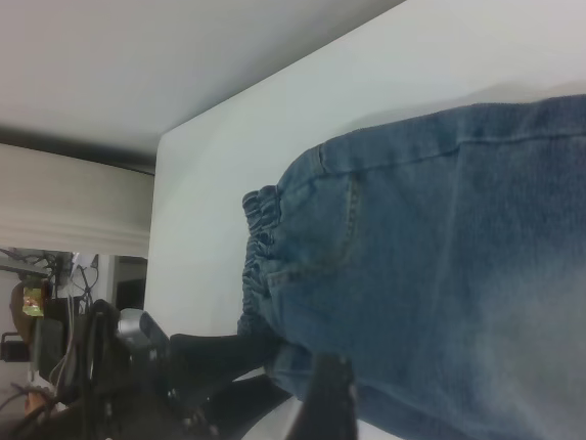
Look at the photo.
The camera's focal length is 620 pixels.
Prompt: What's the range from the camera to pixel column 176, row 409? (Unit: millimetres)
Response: Looks like 364 millimetres.

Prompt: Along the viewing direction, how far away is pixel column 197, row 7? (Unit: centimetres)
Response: Somewhere near 49.8 centimetres.

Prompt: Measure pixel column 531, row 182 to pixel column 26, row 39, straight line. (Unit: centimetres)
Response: I get 47.3 centimetres.

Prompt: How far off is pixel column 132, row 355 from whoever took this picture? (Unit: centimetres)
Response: That's 36.9 centimetres.

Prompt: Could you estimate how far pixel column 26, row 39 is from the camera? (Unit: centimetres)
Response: Close to 57.1 centimetres.

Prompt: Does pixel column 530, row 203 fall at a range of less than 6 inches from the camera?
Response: nope

